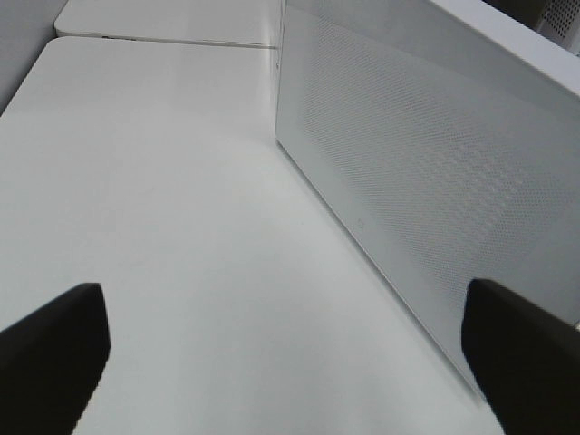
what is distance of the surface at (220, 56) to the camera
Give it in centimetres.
66.1 cm.
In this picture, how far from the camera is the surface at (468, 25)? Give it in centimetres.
24.5 cm.
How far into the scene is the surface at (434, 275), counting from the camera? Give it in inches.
13.7 in.
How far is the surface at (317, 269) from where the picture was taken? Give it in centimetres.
42.4 cm.
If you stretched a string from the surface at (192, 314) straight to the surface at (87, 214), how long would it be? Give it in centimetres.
16.0 cm.
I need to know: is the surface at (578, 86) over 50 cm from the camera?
Nope.
